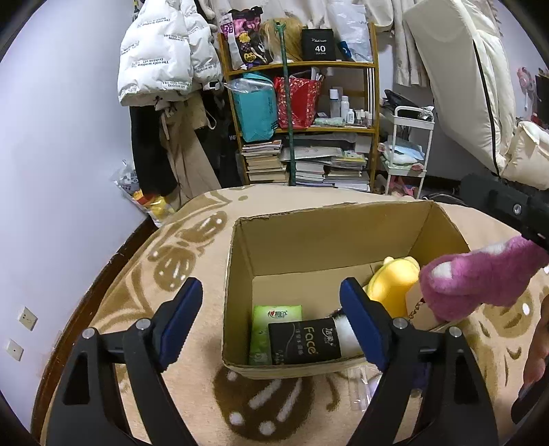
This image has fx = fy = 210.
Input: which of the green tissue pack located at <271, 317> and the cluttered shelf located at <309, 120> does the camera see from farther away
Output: the cluttered shelf
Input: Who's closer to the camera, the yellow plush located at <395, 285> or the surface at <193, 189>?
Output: the yellow plush located at <395, 285>
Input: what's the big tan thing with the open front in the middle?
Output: it's an open box or bin with a few items inside.
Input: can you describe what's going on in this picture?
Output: black gripper fingers frame a room where various things are laid out on a brown patterned surface, with hanging clothes and crowded storage behind.
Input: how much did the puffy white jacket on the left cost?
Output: can't tell from the photo
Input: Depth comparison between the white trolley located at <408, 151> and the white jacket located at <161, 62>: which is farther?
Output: the white trolley
